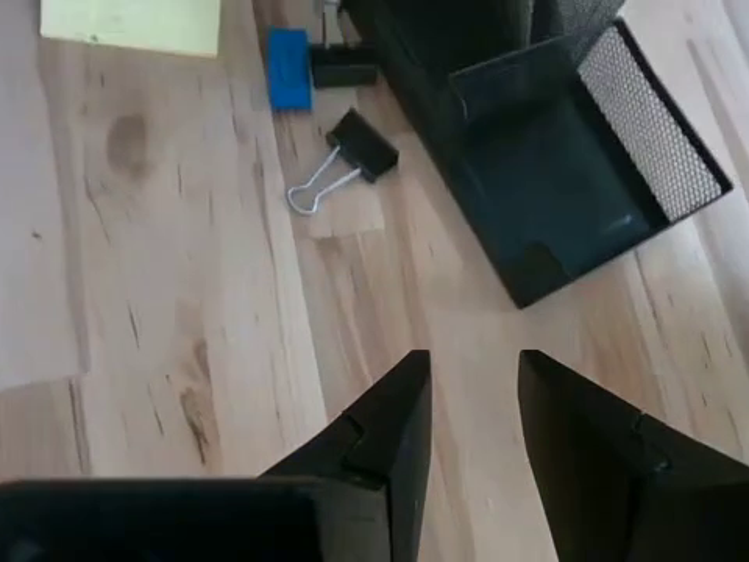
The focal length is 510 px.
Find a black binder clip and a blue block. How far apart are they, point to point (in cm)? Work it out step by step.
Black binder clip: pixel (356, 141), depth ≈ 24.4 cm
Blue block: pixel (291, 88), depth ≈ 24.8 cm
Offset in the image plane ≈ 4.3 cm
Depth offset = 24.8 - 24.4 = 0.4 cm
Total distance = √(offset in the image plane² + depth offset²) = √(4.3² + 0.4²) = 4.3 cm
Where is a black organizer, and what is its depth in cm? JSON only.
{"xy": [578, 166], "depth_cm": 27.8}
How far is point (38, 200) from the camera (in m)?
0.214
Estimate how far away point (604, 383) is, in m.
0.249
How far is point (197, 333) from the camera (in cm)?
21.5
